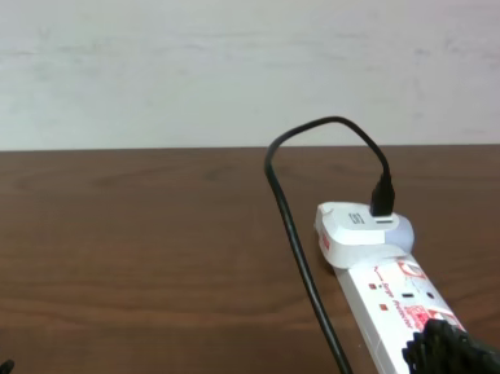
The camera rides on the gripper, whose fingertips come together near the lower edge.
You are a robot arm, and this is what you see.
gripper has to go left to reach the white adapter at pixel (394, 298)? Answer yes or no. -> no
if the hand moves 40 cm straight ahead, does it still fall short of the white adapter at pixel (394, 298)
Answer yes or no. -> no
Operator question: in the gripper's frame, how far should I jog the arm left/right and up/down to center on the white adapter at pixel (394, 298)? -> right: 14.4 cm, down: 11.2 cm
